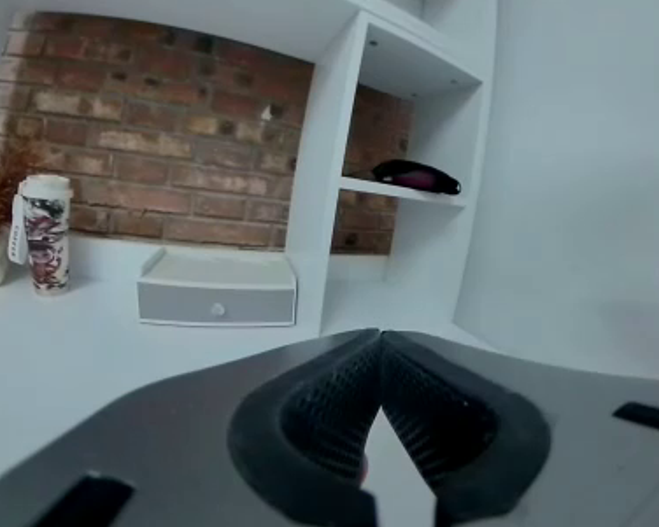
Depth estimate for pixel (467,25), please. 370 mm
Tell me the distance from the viewpoint to pixel (451,25). 409 mm
Need depth of pixel (167,41) from the camera. 410 mm
How far back from the lens is pixel (435,27)? 453 mm
